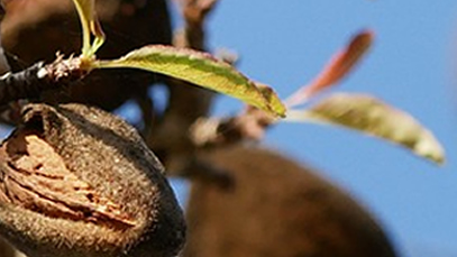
Checking: how far is the reddish leaf located at <335, 67> from my camera right now?
(A) 17 inches (B) 4 inches (C) 2 inches (D) 8 inches
(A) 17 inches
